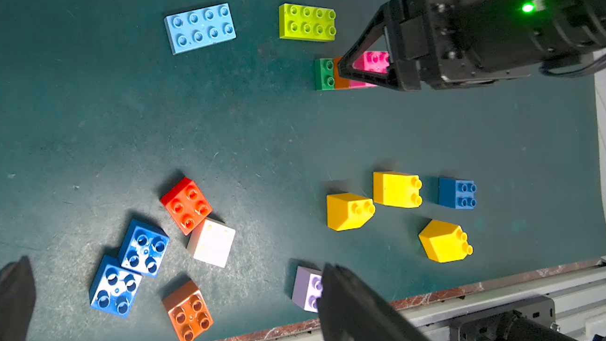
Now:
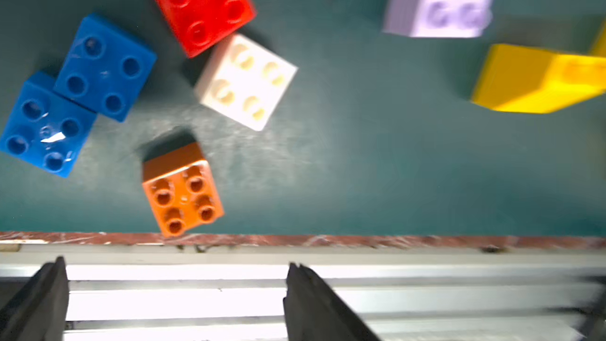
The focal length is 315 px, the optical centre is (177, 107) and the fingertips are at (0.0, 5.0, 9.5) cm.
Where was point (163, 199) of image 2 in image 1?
[180, 319]
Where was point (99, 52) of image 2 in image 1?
[143, 242]
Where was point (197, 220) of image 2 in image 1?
[200, 329]
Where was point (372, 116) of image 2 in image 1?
[281, 245]
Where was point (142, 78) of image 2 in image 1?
[164, 251]
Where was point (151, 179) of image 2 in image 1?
[172, 308]
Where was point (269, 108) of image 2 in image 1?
[226, 253]
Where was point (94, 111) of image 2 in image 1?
[142, 274]
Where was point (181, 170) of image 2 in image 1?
[187, 299]
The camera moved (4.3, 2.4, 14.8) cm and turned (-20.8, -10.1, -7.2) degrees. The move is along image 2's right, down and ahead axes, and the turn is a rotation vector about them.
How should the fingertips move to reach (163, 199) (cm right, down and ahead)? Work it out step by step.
Match in image 1: (180, 319)
Lens distortion: small
With the camera's turn undone = (180, 319) rotated by (20.8, 10.1, 7.2) degrees = (215, 184)
Disparity in x = 215 - 163 = 52 px
Pixels from centre = 215 - 177 = 38 px
Depth = (focal length * move right - pixels from centre * move ahead) / disparity = (315 * 4.3 - 38 * 14.8) / 52 = (1354.5 - 562.4) / 52 = 792.1 / 52 = 15.2 cm
Right of the camera: about -0.7 cm
Down from the camera: about 4.1 cm
From the fingertips = (right, down, depth) - fingertips = (-0.7, 4.1, 15.2) - (0.0, 5.0, 9.5) = (-0.7, -0.9, 5.7) cm
Would closing now pinch that exact spot? no
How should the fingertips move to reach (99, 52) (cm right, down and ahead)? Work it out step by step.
Match in image 1: (143, 242)
Lens distortion: small
With the camera's turn undone = (143, 242) rotated by (20.8, 10.1, 7.2) degrees = (191, 118)
Disparity in x = 191 - 99 = 92 px
Pixels from centre = 191 - 177 = 14 px
Depth = (focal length * move right - pixels from centre * move ahead) / disparity = (315 * 4.3 - 14 * 14.8) / 92 = (1354.5 - 207.2) / 92 = 1147.3 / 92 = 12.5 cm
Right of the camera: about -3.1 cm
Down from the camera: about -2.0 cm
From the fingertips = (right, down, depth) - fingertips = (-3.1, -2.0, 12.5) - (0.0, 5.0, 9.5) = (-3.1, -7.0, 3.0) cm
Would closing now pinch that exact spot? no
